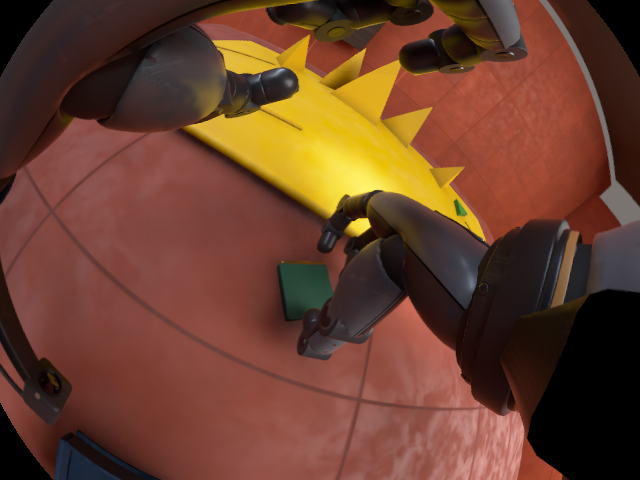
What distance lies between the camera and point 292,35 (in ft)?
3.22

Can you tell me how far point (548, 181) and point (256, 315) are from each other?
2.31 m

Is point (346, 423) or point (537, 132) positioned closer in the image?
point (346, 423)

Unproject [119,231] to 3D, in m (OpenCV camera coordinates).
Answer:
(-0.146, -0.006, 0.109)

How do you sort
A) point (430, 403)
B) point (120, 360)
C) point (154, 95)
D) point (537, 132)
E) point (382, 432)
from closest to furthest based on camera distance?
point (154, 95) → point (120, 360) → point (382, 432) → point (430, 403) → point (537, 132)

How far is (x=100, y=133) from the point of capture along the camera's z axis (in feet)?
0.40

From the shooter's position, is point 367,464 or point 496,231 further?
point 496,231

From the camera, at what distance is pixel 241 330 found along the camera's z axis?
0.13 meters

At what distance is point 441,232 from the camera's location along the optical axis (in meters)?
0.07

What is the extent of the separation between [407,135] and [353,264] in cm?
60.6

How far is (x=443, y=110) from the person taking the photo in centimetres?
111.6

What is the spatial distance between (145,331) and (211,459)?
0.301ft

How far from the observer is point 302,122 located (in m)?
0.29

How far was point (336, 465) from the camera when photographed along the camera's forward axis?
10.2cm

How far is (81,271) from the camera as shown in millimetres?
80

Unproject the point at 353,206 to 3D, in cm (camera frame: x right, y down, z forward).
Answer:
(2.4, -2.4, 15.4)

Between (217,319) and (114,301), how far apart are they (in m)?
0.07

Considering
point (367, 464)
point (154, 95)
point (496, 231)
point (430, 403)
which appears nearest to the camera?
point (154, 95)

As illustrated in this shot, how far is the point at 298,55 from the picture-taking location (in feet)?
1.38

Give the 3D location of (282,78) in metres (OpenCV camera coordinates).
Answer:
(-0.016, -0.071, 0.075)

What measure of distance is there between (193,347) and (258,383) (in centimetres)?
4.8

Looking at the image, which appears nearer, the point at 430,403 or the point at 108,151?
the point at 108,151

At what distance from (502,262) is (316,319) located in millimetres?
117
